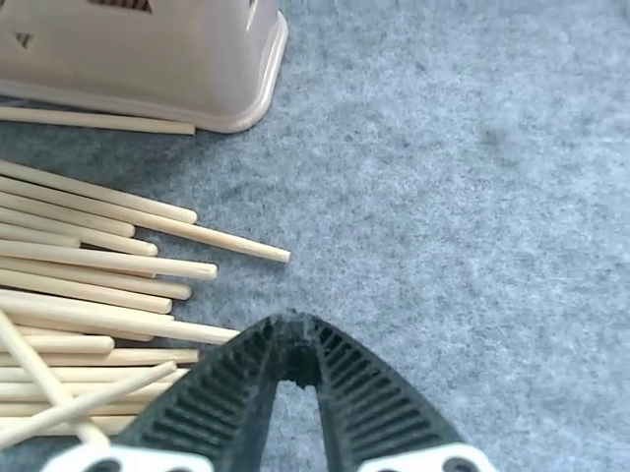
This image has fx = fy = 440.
Operator: How far off is the spot at 496,312 from whoever took this picture? A rough figure will do.
Robot: 165 mm.
Operator: I want to know how far the spot at 468,77 is from the camera. A rough figure will do.
Robot: 204 mm.
Operator: Between the spot at 44,33 and the spot at 57,22, what's the distance? A rough figure will do.
Robot: 11 mm.
Operator: What is the distance between the spot at 468,77 and the spot at 6,283, measured point to point? A rough figure will do.
Robot: 204 mm.
Operator: Depth of the spot at 62,288 from the viewer? A rough figure will do.
Robot: 155 mm.
Operator: Any idea how far the spot at 62,288 is from the spot at 496,312? A rough figure will do.
Robot: 155 mm.
Operator: The spot at 57,22 — depth? A rough figure will do.
Robot: 147 mm.
